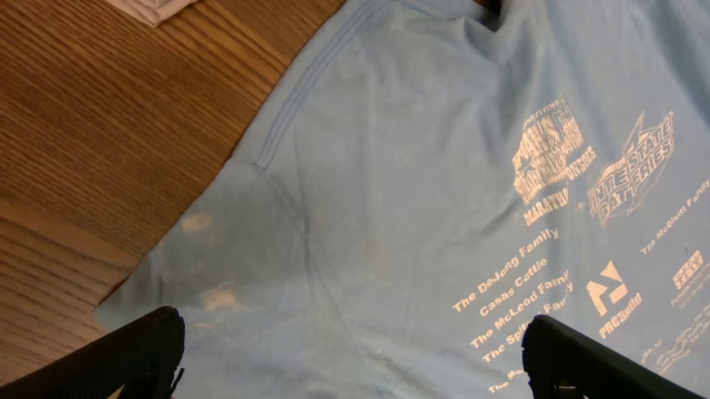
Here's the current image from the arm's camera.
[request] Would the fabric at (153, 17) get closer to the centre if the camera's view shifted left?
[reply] yes
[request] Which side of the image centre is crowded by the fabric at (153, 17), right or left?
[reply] left
